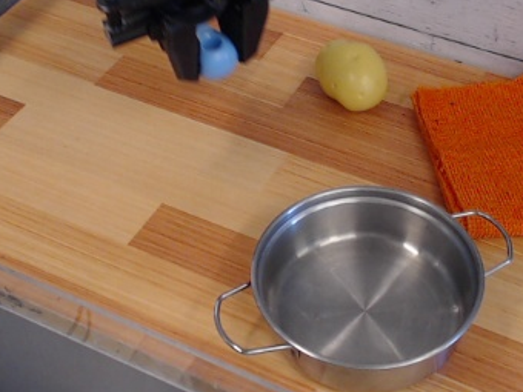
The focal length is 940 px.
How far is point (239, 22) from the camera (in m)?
0.45
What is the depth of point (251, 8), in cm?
43.3
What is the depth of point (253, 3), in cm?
43.0
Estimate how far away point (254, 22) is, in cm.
44.3
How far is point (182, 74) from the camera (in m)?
0.45
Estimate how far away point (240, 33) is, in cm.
45.6
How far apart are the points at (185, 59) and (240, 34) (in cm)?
3.3
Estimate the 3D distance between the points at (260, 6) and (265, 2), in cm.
0.3
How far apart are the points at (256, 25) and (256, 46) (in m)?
0.02
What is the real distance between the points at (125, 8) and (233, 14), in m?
0.07
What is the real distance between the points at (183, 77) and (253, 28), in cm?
4.2
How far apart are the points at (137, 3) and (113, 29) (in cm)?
2.2
